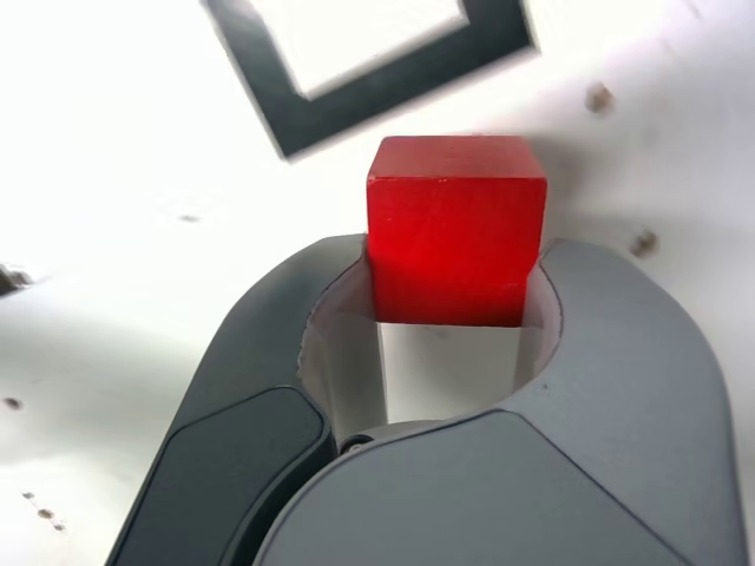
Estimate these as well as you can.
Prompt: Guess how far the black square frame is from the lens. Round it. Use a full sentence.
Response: Along the camera's viewing axis, the black square frame is 15 cm out.

